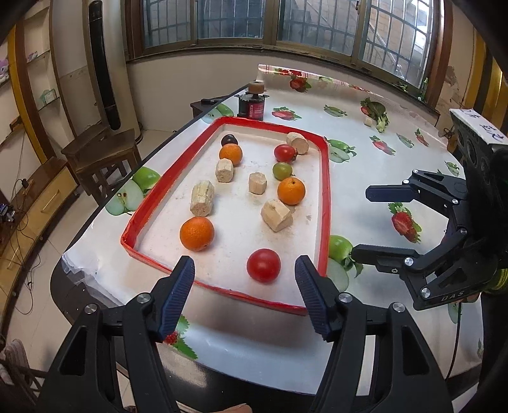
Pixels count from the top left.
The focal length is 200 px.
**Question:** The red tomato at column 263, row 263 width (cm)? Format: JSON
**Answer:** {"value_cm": 3.1}

